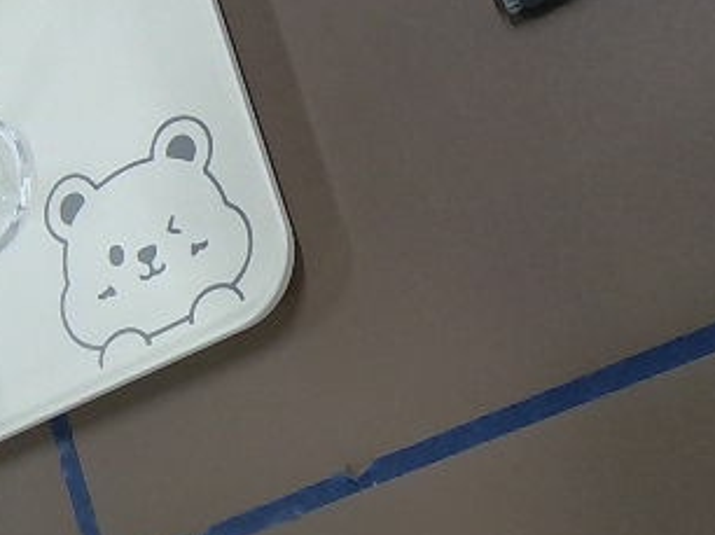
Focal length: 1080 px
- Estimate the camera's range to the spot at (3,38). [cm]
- Its depth is about 54.1 cm.
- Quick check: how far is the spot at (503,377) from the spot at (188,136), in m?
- The distance is about 0.180 m.
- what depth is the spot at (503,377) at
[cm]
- Close to 41.0 cm.
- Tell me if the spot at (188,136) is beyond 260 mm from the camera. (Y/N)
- Y
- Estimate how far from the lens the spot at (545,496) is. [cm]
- Roughly 39.7 cm from the viewpoint.
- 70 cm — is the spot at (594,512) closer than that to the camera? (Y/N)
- Y
